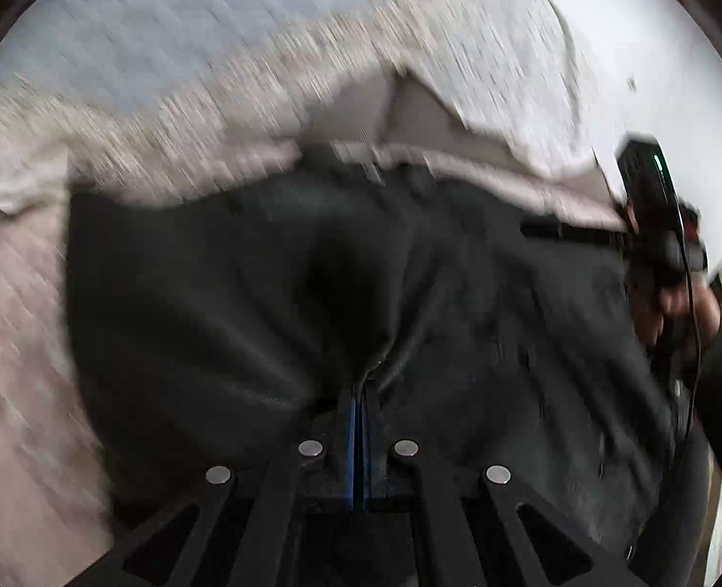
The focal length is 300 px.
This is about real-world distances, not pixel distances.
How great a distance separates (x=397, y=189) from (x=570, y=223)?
0.567 feet

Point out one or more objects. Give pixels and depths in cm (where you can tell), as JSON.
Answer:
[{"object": "bed", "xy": [17, 328]}, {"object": "dark garment", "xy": [244, 289], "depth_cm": 16.5}]

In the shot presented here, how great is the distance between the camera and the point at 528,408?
0.542ft

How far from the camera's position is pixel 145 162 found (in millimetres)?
223

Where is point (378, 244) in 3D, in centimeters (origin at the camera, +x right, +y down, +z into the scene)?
(1.3, -3.7, 22.2)

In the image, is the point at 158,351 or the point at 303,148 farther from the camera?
the point at 303,148

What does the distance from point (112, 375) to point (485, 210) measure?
39.2 centimetres

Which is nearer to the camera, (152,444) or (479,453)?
(152,444)

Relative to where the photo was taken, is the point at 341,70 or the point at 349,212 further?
the point at 341,70

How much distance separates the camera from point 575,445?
0.490 ft

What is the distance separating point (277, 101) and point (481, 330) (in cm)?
30.8

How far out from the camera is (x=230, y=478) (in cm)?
6.2

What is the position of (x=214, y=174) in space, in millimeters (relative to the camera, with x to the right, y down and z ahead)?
(-149, -124, 259)

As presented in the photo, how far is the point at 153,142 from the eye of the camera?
0.22 m

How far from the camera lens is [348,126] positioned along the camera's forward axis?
0.37 meters

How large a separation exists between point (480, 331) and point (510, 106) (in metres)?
0.46

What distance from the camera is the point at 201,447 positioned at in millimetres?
105

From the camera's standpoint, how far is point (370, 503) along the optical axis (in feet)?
0.20
